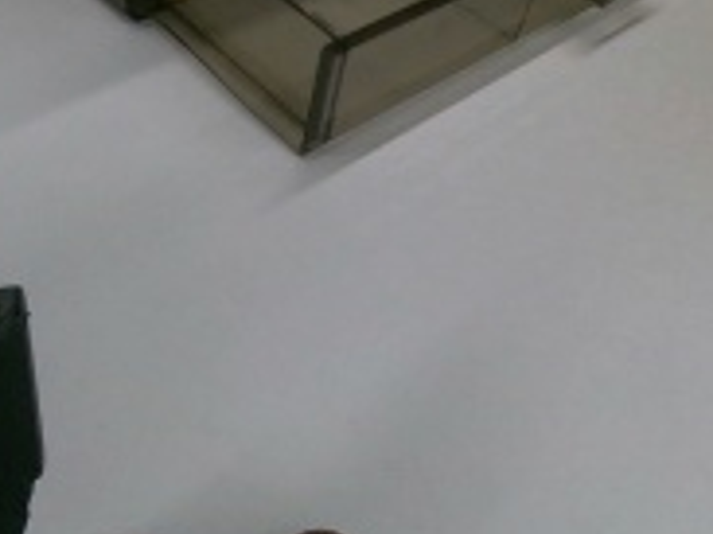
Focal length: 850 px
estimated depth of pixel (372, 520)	14cm.
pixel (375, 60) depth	18cm.
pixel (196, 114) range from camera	20cm.
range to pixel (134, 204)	18cm.
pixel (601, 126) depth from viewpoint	22cm.
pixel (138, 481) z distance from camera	14cm.
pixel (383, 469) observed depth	15cm.
